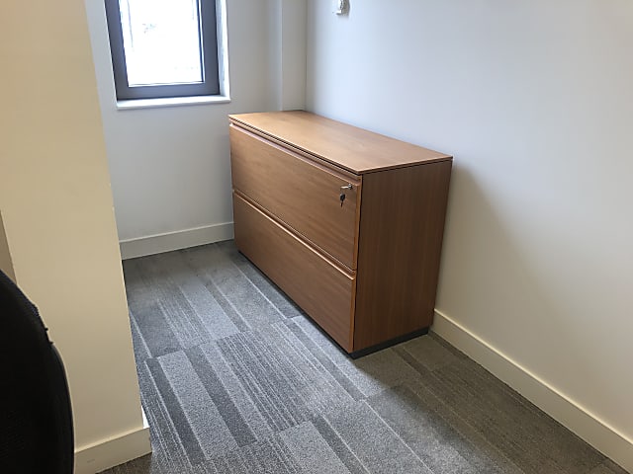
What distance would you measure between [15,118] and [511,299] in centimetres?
176

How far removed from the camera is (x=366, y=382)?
2.18 metres

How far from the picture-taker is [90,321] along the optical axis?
1559 millimetres

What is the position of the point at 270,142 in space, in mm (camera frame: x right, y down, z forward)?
(-222, -456, 2617)

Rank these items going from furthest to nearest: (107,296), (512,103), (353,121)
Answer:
(353,121), (512,103), (107,296)

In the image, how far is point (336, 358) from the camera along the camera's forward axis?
232 centimetres

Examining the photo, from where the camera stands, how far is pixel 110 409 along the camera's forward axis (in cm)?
169

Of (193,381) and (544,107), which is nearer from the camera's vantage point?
(544,107)

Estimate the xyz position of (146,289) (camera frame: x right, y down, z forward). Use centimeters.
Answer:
(-89, 28, 285)

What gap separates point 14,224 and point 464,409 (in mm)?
1630

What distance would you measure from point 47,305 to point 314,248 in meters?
1.18

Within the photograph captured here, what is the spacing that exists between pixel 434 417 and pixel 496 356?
405mm

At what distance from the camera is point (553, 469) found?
70.1 inches

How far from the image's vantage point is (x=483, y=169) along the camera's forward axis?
6.86ft

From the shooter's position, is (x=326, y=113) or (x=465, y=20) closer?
(x=465, y=20)

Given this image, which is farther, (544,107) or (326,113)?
(326,113)

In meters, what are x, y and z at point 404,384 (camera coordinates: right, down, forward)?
(0.35, 0.59, 2.17)

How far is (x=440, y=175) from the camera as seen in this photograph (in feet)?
7.13

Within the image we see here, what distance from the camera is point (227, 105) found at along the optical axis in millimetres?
3193

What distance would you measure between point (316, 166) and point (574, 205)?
38.7 inches

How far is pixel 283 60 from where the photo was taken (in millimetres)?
3062

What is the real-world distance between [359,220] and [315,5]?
1504 mm

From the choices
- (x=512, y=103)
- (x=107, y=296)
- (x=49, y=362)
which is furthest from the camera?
(x=512, y=103)
